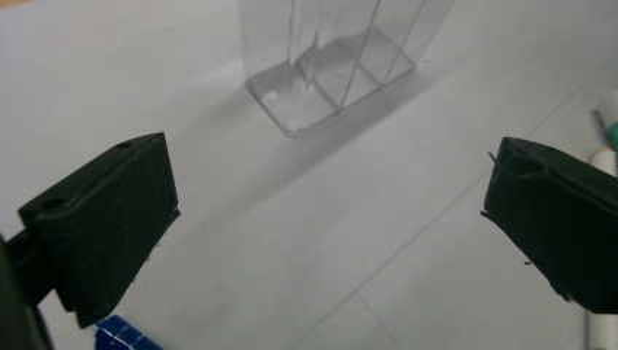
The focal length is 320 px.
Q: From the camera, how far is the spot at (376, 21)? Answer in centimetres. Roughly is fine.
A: 17 cm
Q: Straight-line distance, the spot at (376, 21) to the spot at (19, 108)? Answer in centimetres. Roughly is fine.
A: 22 cm
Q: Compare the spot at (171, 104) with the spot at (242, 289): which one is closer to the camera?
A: the spot at (242, 289)
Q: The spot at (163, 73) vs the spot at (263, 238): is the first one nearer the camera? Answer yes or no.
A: no
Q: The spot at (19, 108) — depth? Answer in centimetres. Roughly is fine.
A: 19 cm
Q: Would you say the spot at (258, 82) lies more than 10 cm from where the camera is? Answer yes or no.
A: yes
